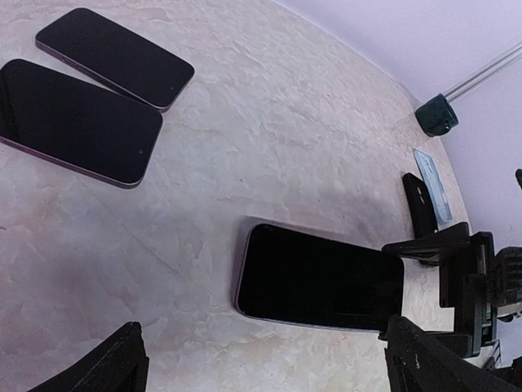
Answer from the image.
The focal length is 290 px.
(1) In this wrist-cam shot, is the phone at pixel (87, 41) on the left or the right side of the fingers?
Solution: The phone at pixel (87, 41)? left.
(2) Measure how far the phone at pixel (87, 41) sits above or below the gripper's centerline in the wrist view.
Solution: 12.3 cm up in the wrist view.
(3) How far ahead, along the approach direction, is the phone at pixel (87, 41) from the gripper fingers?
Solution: Approximately 17.0 cm.
